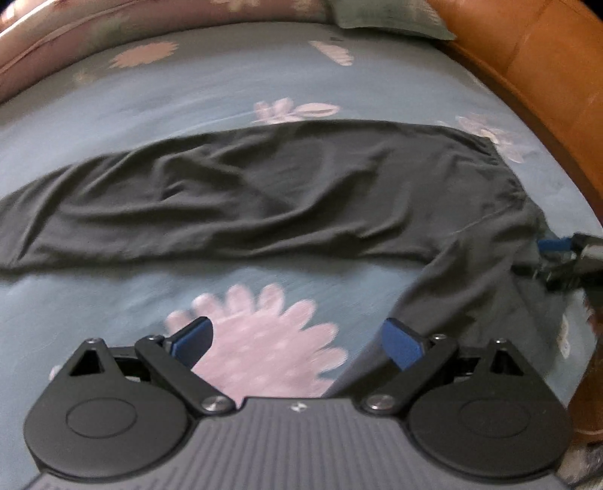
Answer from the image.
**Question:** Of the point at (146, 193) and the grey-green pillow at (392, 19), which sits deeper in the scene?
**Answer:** The more distant is the grey-green pillow at (392, 19).

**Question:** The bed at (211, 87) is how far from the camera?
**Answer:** About 13.7 inches from the camera.

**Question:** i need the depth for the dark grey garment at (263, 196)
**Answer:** The dark grey garment at (263, 196) sits about 9.9 inches away.

